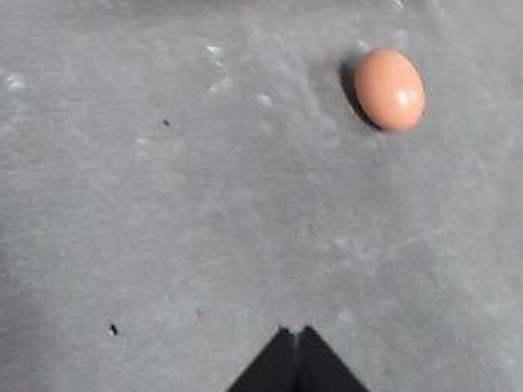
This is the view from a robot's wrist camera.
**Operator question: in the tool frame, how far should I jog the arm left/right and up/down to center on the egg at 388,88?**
right by 6 cm, down by 3 cm

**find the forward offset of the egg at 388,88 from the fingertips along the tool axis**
34 cm

